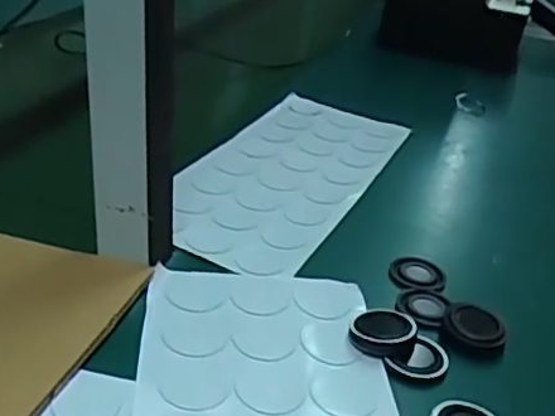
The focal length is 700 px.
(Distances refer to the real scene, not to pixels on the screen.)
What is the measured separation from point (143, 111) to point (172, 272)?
115 millimetres

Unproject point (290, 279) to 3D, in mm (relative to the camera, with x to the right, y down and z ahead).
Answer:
(9, 48, 474)

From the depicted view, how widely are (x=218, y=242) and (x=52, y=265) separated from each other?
0.386ft

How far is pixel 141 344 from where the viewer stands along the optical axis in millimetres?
401

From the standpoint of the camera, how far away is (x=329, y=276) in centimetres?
48.6

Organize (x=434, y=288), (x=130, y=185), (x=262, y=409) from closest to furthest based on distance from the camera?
(x=262, y=409) → (x=130, y=185) → (x=434, y=288)

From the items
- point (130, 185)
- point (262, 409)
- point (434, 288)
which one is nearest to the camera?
point (262, 409)

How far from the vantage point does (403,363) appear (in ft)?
1.346

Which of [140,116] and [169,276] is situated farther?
[169,276]

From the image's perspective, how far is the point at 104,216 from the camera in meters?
0.445

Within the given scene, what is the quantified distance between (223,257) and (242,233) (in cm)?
3.9

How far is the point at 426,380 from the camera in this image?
1.333 feet

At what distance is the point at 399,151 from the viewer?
2.222 ft

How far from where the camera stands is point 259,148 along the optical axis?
0.650 metres

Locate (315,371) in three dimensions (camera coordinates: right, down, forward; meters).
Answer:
(0.022, 0.094, 0.404)

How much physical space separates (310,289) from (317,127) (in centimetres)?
28.0

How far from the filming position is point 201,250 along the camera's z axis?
1.608 feet

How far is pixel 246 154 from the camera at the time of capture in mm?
637

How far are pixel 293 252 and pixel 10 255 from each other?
0.195 m

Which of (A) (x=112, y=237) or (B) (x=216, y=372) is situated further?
(A) (x=112, y=237)

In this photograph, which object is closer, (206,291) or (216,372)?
(216,372)

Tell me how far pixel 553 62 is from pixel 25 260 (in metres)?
0.879

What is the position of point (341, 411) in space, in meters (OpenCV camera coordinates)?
(0.034, 0.110, 0.381)
